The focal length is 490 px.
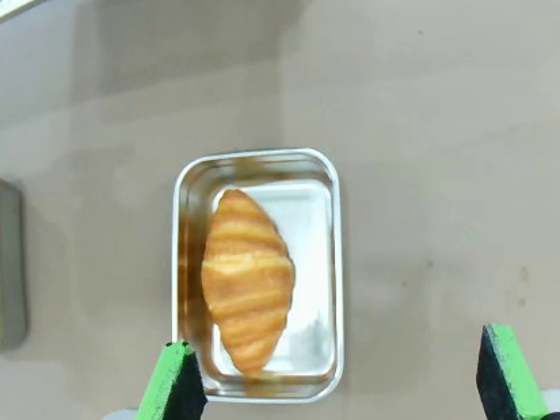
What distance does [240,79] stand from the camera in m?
0.442

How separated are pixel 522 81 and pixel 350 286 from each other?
0.232 metres

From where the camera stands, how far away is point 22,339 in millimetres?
447

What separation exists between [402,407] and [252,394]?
0.387 ft

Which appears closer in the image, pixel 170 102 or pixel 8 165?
pixel 170 102

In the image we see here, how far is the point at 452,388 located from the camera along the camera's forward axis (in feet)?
1.167

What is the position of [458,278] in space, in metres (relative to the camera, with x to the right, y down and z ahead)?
(0.140, 0.054, 0.370)

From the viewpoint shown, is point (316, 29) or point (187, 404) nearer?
point (187, 404)

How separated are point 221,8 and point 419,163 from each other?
0.246 metres

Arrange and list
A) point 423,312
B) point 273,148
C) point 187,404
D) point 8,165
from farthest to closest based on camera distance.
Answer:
point 8,165 → point 273,148 → point 423,312 → point 187,404

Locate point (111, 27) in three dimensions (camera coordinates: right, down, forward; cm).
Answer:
(-18.3, -19.5, 49.0)

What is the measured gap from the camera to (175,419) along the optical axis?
0.358 feet

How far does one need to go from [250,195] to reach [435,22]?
22.7 centimetres

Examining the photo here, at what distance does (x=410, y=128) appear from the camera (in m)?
0.400

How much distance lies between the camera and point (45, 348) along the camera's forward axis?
1.449 feet

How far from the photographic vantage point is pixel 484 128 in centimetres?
38.6

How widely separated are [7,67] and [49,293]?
28.1cm

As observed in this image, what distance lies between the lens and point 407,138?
1.309 ft

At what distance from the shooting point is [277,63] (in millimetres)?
437

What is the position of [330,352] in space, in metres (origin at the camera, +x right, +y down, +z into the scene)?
(0.039, 0.113, 0.380)

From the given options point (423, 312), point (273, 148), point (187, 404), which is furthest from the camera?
point (273, 148)

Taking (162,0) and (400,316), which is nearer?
(400,316)

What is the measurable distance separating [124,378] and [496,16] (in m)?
0.472
